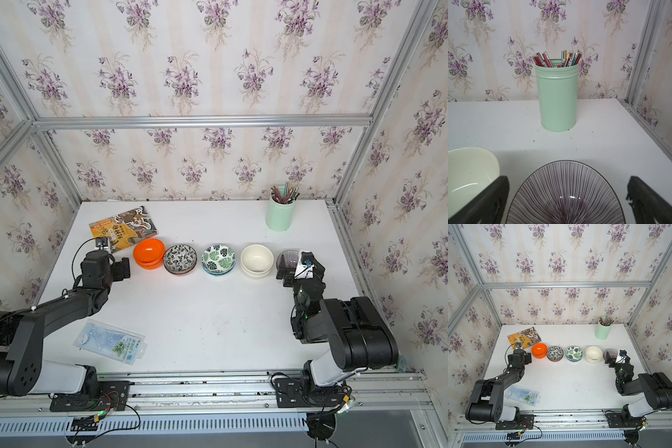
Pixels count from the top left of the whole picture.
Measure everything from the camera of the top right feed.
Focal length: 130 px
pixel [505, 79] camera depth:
0.49 meters
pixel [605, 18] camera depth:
0.40 meters
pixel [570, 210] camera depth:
0.16 meters
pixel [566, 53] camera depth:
0.33 meters
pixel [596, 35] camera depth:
0.43 meters
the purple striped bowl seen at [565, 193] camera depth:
0.17 meters
